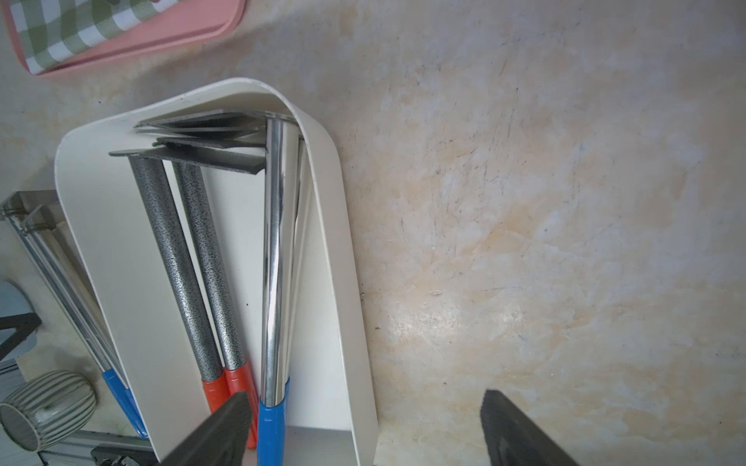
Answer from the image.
- L/R of the pink tray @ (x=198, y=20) w.r.t. gripper: Left.
- wrist frame vert delta from the tool axis to the pink tray: Up by 15 centimeters.
